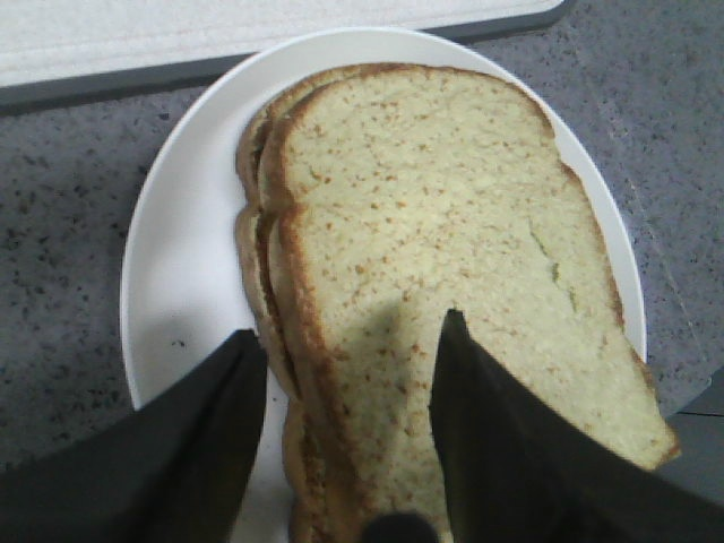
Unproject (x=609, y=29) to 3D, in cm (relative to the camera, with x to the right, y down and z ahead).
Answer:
(12.0, -10.5, 27.2)

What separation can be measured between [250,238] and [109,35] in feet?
0.243

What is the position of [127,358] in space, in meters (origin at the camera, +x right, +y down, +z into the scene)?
(-0.057, 0.027, 0.135)

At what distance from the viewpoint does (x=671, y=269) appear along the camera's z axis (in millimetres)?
256

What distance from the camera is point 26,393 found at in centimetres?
14.2

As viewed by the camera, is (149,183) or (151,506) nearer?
(151,506)

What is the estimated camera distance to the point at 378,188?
158 millimetres

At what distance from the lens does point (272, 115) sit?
0.543 ft

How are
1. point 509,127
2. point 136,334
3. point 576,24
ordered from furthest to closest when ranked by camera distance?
point 576,24
point 509,127
point 136,334

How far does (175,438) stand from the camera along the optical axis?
0.249 feet

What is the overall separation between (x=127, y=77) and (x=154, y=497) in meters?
0.134

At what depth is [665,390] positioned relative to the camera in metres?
0.240

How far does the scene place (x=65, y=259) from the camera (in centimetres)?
15.2

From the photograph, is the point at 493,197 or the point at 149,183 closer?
the point at 149,183

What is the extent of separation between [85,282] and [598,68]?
0.773 feet

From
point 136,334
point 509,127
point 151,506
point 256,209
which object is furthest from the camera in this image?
point 509,127

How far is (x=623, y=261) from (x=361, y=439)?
135mm

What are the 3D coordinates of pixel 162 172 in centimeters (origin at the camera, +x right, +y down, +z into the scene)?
(-5.3, -1.9, 14.7)

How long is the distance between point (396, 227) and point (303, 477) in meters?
0.071

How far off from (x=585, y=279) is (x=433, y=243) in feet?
0.182

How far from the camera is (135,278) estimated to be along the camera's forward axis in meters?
0.139

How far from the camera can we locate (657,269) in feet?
0.827
